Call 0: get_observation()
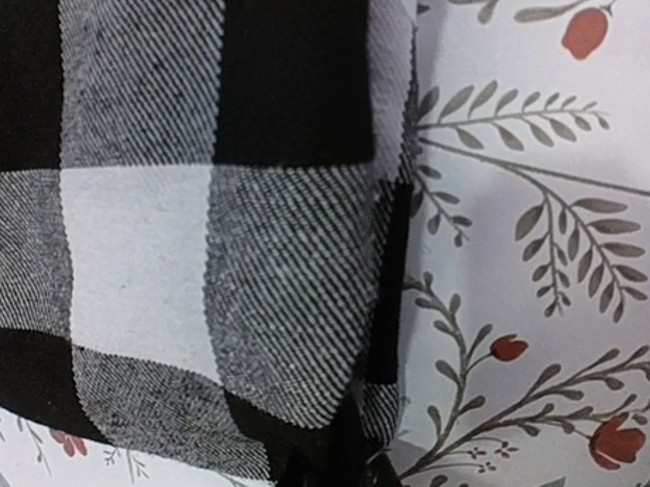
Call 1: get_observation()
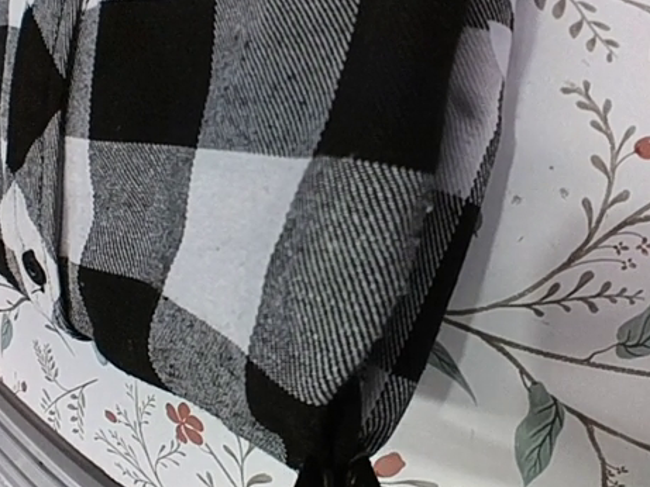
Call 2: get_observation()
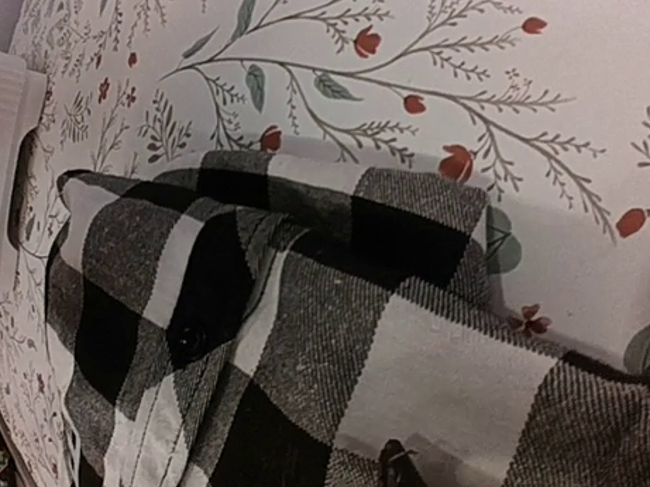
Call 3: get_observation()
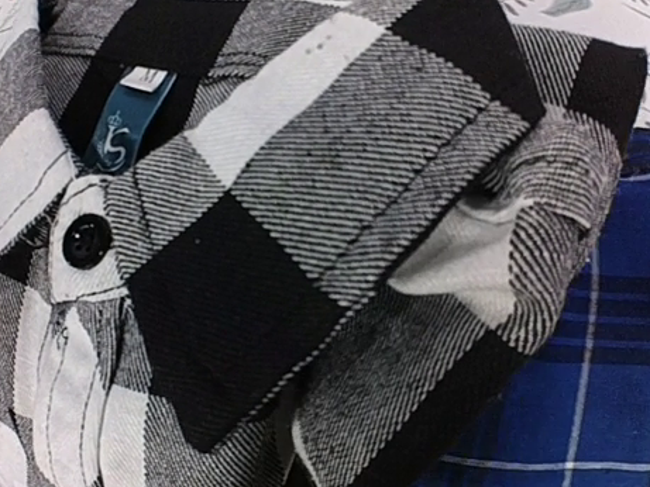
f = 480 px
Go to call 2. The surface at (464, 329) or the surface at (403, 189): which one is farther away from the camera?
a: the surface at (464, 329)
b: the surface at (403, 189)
b: the surface at (403, 189)
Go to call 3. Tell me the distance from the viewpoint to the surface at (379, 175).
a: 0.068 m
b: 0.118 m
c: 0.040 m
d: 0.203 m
a: 0.068 m
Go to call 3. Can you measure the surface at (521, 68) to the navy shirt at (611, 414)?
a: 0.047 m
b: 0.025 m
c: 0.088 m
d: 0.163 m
d: 0.163 m
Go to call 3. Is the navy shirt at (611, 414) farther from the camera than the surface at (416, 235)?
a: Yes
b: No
a: Yes
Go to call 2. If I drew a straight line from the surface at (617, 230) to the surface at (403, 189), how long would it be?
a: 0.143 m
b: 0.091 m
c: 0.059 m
c: 0.059 m
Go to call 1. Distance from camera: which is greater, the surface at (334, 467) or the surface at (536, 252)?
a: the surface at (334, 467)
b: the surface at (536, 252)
b: the surface at (536, 252)
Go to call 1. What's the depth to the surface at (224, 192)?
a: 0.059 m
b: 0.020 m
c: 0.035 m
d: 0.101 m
d: 0.101 m
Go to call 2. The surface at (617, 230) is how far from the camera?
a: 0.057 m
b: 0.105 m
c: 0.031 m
b: 0.105 m
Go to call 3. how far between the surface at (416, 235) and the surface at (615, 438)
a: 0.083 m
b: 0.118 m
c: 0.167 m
c: 0.167 m
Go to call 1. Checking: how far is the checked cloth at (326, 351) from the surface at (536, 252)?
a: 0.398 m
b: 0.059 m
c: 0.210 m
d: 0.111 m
b: 0.059 m
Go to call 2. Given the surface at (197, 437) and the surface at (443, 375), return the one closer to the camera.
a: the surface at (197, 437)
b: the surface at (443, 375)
b: the surface at (443, 375)
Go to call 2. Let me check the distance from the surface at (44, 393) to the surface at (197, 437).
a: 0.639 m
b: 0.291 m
b: 0.291 m
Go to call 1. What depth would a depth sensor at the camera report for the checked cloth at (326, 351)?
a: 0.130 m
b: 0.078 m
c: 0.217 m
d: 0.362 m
b: 0.078 m
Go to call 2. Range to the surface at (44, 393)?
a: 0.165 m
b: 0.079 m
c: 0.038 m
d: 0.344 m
d: 0.344 m
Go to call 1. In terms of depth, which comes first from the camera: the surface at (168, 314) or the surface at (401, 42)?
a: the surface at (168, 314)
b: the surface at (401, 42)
b: the surface at (401, 42)
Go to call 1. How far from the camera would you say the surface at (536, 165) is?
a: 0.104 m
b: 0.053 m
a: 0.104 m
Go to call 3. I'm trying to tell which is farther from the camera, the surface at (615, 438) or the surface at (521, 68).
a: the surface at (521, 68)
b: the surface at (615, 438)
b: the surface at (615, 438)
